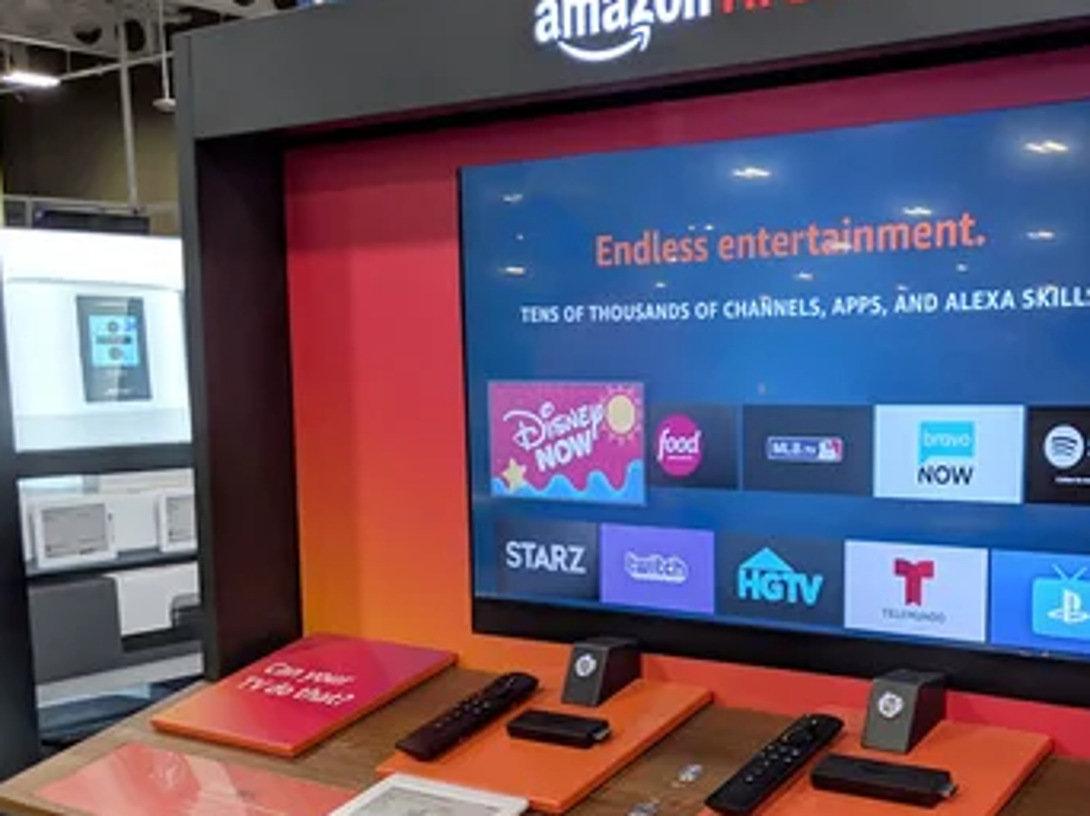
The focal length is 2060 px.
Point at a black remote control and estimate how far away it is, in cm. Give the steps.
Position in the image: (470, 718)
Endpoints: (406, 753), (533, 680)
Apparent size = √((533 - 406)² + (753 - 680)²) = 146 px
Physical size ≈ 9.9 cm
Distance = focal length · physical size / apparent size = 2060 · 9.9 / 146 = 139.7 cm
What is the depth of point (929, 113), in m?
1.27
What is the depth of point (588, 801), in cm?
127.8
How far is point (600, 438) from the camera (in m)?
1.44
